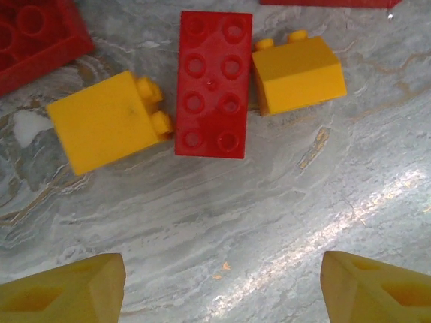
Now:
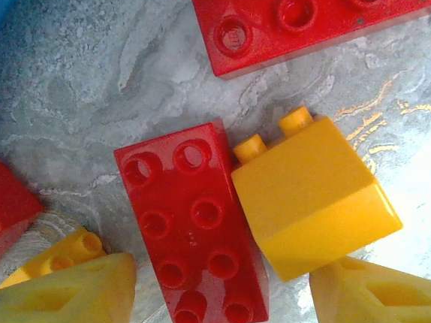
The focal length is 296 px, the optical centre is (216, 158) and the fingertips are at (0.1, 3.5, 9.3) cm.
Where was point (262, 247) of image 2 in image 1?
[265, 85]
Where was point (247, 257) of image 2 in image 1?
[246, 105]
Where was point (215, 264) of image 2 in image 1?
[225, 103]
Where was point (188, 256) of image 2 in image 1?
[208, 94]
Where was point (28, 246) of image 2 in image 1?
[62, 78]
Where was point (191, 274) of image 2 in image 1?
[206, 107]
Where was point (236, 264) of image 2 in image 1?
[238, 105]
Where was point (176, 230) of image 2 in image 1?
[207, 72]
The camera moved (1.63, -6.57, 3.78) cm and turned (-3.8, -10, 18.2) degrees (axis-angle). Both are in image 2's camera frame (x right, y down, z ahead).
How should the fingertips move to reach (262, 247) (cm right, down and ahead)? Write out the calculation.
In image 1: (265, 85)
Lens distortion: small
Corrected for the turn = (265, 85) rotated by (3.8, 10, -18.2) degrees = (290, 40)
Disparity in y = 40 - 247 = -207 px
Pixels from centre = 40 - 158 = -118 px
Depth = (focal length * move down - pixels from centre * move ahead) / disparity = (296 * (-6.57) - (-118) * 3.78) / (-207) = (-1944.72 - (-446.04)) / (-207) = -1498.68 / (-207) = 7.2 cm
Right of the camera = (x - centre x) * depth / focal length = (262 - 216) * 7.2 / 296 = 1.1 cm
Down from the camera = (y - centre y) * depth / focal length = (247 - 158) * 7.2 / 296 = 2.2 cm
Offset = (right, down, depth) - fingertips = (1.1, 2.2, 7.2) - (0.1, 3.5, 9.3) = (1.0, -1.3, -2.1) cm
Between the fingers? no
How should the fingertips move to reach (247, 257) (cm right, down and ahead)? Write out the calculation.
In image 1: (246, 105)
Lens distortion: small
Corrected for the turn = (246, 105) rotated by (3.8, 10, -18.2) degrees = (277, 67)
Disparity in y = 67 - 257 = -190 px
Pixels from centre = 67 - 158 = -91 px
Depth = (focal length * move down - pixels from centre * move ahead) / disparity = (296 * (-6.57) - (-91) * 3.78) / (-190) = (-1944.72 - (-343.98)) / (-190) = -1600.74 / (-190) = 8.4 cm
Right of the camera = (x - centre x) * depth / focal length = (247 - 216) * 8.4 / 296 = 0.9 cm
Down from the camera = (y - centre y) * depth / focal length = (257 - 158) * 8.4 / 296 = 2.8 cm
Offset = (right, down, depth) - fingertips = (0.9, 2.8, 8.4) - (0.1, 3.5, 9.3) = (0.8, -0.7, -0.9) cm
Between the fingers? yes
